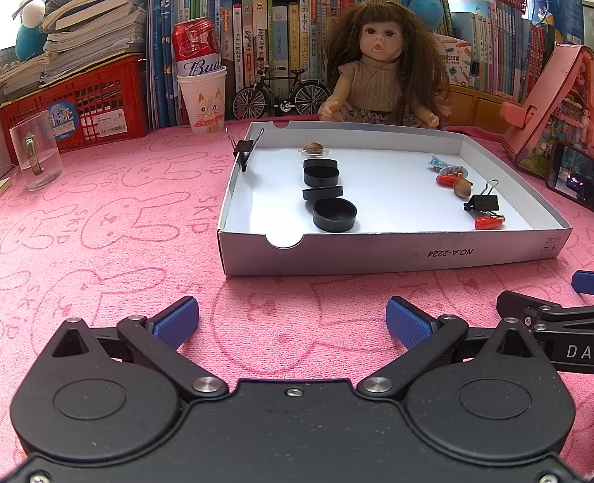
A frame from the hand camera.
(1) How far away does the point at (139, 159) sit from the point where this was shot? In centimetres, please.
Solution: 34 cm.
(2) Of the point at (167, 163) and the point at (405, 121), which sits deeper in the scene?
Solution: The point at (405, 121).
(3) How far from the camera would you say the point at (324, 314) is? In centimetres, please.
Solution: 16 cm.
